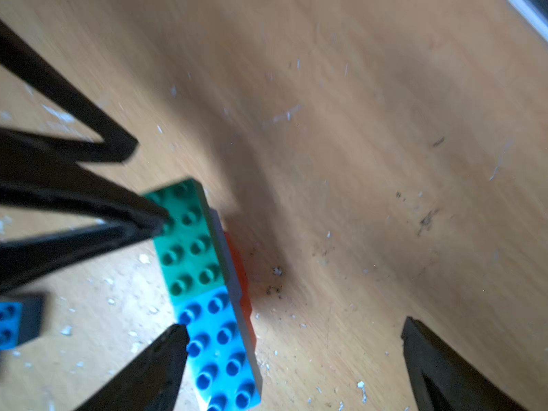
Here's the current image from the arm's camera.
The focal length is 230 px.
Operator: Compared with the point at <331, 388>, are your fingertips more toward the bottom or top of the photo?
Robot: top
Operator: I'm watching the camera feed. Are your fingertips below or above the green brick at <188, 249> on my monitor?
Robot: below
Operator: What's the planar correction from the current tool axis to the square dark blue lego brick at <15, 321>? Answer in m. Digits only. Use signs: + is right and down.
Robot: (-0.21, 0.06)
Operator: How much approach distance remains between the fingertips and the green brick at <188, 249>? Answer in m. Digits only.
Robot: 0.04
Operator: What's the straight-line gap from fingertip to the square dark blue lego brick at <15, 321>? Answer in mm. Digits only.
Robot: 222
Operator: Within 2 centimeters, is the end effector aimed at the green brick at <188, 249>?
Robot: no
